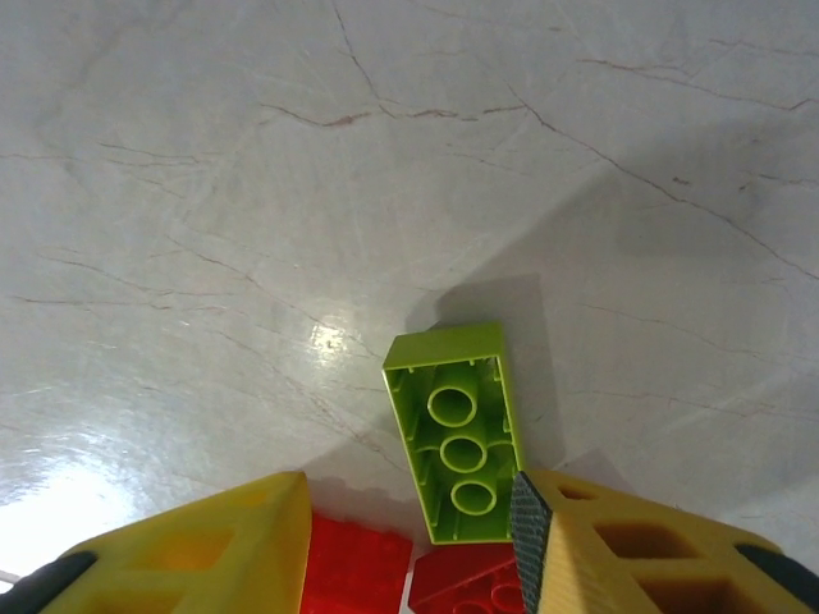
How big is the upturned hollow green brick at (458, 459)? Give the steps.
Physical span: about 6.7 cm
Opposite edges: (439, 328), (471, 543)
Span in pixels = sqrt((471 - 439)^2 + (543 - 328)^2) = 217 px
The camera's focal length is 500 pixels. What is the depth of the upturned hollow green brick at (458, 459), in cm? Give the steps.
Depth = focal length * physical span / span in pixels = 500 * 6.7 / 217 = 15.4 cm
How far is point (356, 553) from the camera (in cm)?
17.6
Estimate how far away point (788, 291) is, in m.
0.129
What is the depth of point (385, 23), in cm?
12.1
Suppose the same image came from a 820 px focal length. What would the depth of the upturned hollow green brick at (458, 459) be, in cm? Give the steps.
Depth = focal length * physical span / span in pixels = 820 * 6.7 / 217 = 25.3 cm
